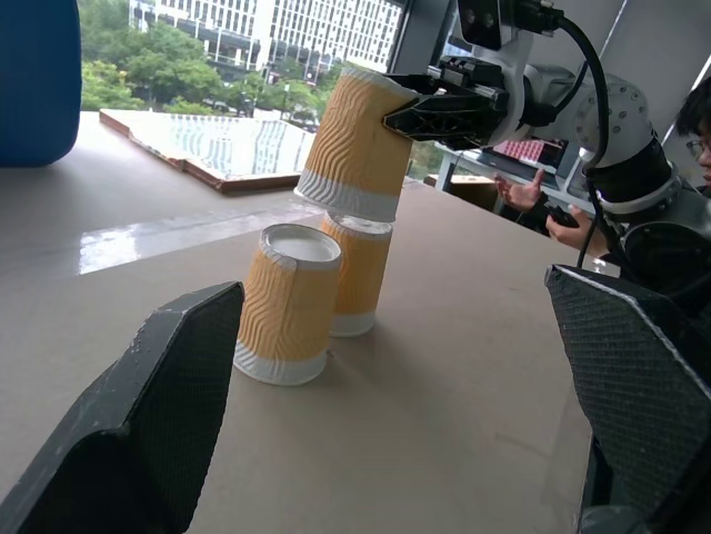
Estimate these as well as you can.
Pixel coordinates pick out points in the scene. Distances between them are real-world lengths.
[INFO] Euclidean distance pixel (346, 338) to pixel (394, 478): 4.9 inches.
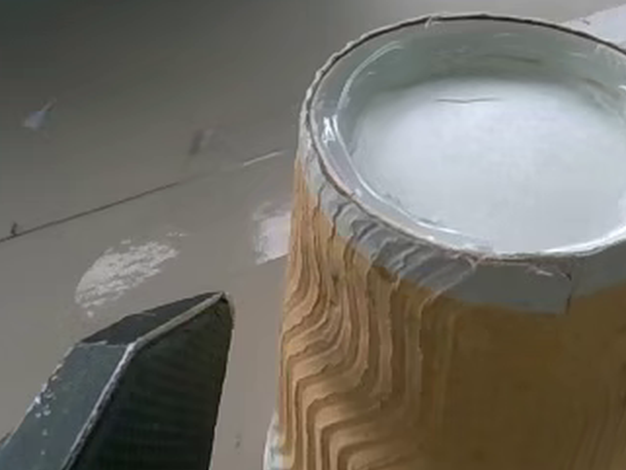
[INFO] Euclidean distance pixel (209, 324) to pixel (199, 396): 0.3 inches.
